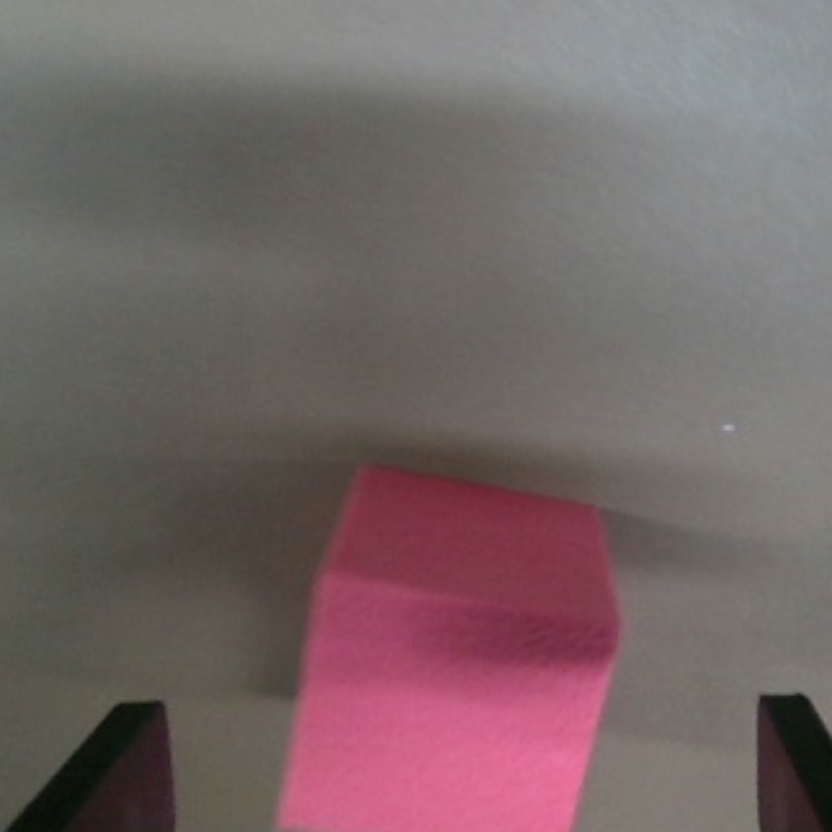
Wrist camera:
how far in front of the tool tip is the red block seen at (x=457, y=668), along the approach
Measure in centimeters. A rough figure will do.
3 centimeters in the pointing direction.
